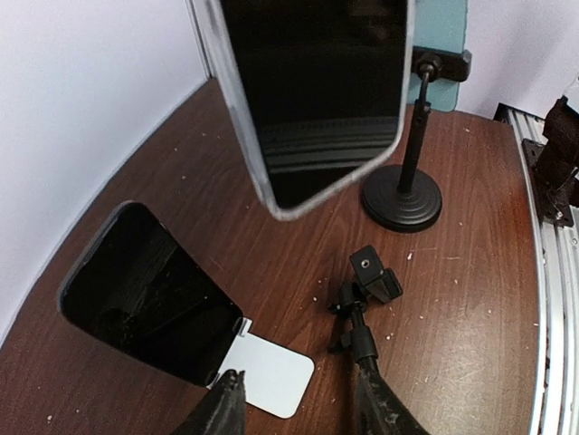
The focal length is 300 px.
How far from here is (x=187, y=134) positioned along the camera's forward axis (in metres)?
0.540

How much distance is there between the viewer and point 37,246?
39.0cm

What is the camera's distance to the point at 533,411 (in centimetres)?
21.7

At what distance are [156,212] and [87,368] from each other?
24.5cm

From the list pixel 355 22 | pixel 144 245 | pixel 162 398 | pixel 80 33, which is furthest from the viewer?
pixel 80 33

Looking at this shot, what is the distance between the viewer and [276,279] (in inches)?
13.65

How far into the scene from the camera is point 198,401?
0.268 m

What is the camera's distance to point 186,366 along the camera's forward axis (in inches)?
7.26

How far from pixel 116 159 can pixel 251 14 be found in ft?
1.915

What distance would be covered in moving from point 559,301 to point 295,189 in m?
0.393

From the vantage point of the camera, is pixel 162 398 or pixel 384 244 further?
pixel 384 244

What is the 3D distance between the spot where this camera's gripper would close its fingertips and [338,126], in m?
0.090

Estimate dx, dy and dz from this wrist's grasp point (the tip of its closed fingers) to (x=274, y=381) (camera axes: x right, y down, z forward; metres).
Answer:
(-0.023, 0.099, 0.179)

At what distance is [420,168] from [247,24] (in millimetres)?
422

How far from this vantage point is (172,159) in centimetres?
49.8

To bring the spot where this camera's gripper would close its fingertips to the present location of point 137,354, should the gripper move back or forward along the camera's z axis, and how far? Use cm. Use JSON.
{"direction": "forward", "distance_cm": 5.3}

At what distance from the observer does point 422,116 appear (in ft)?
0.921

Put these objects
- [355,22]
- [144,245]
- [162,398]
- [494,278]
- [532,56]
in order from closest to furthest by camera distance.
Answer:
[355,22]
[144,245]
[162,398]
[494,278]
[532,56]

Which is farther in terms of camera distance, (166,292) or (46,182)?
(46,182)

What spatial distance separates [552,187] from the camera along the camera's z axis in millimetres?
368

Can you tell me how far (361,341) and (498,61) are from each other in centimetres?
58.7

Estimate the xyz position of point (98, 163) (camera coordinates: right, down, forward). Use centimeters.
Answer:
(-37.8, -12.0, 48.6)

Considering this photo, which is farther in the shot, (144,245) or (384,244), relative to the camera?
(384,244)

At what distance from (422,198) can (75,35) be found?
0.614 meters

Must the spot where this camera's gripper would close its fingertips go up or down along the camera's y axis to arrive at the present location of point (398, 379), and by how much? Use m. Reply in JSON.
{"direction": "down", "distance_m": 0.099}

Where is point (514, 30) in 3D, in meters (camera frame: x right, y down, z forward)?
(0.410, -0.371, 0.391)

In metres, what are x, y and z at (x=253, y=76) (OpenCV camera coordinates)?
(-0.012, -0.041, 0.076)
